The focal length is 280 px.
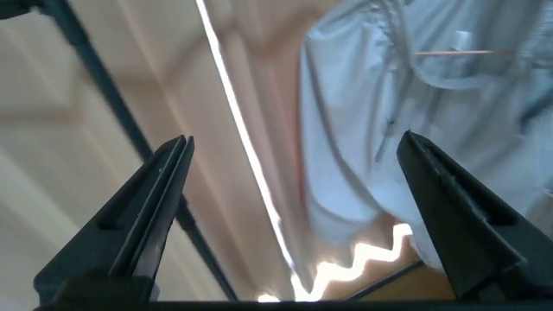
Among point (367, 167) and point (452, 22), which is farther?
point (367, 167)

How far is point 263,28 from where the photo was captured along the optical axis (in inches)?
21.35

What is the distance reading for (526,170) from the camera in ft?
1.617

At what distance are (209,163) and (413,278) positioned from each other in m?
0.932

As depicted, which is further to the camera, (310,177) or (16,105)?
(310,177)

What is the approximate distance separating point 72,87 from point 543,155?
2.564 ft

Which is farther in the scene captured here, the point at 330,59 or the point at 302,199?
the point at 302,199

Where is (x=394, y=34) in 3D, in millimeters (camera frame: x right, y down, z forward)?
(199, -193, 461)

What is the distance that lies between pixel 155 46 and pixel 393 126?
46.5 centimetres

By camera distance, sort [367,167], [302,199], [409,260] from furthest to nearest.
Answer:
[409,260] → [302,199] → [367,167]

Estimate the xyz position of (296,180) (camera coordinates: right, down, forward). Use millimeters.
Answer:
(67, 74, 790)

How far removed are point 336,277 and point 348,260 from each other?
95 mm

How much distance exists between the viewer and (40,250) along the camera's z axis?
61.4 centimetres

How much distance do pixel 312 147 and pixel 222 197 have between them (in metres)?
0.263

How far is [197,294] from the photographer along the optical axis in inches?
35.82

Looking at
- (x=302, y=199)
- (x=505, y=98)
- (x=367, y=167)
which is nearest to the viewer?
(x=505, y=98)

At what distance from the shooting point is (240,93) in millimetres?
567

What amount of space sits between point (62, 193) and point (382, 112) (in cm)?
63.3

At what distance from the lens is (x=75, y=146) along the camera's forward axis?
0.522m

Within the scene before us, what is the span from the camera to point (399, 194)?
633 mm

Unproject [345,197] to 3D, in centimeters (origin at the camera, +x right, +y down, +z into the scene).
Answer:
(19.1, 11.6, 74.5)

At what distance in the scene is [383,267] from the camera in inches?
44.55

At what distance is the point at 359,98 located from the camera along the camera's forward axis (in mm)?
536
